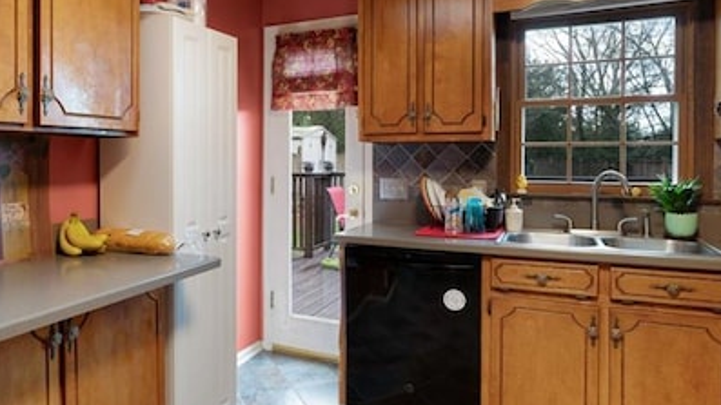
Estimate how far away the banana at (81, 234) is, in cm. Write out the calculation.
Opposite edges: (57, 236), (108, 236)
Actual size ≈ 19.6 cm
Apparent size = 108 - 57 = 51 px
Focal length ≈ 530 px
Distance from the camera = focal length · actual size / apparent size = 530 · 19.6 / 51 = 203.7 cm
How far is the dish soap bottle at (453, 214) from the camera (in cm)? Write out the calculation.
Opposite edges: (453, 198), (453, 235)
Actual size ≈ 18.9 cm
Apparent size = 235 - 198 = 37 px
Distance from the camera = focal length · actual size / apparent size = 530 · 18.9 / 37 = 270.7 cm
